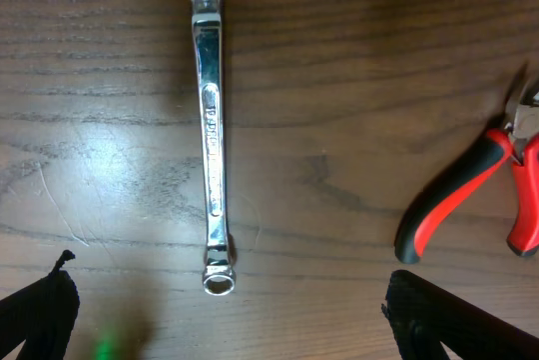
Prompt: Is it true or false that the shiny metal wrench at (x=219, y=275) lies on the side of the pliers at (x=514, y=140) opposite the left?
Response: false

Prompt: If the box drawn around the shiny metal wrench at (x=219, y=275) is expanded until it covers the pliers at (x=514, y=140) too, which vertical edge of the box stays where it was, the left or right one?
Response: left

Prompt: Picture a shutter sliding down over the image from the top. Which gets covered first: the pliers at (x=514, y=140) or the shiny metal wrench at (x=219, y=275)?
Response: the pliers

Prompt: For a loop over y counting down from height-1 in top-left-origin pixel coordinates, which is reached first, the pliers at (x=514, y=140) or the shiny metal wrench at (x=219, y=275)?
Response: the shiny metal wrench

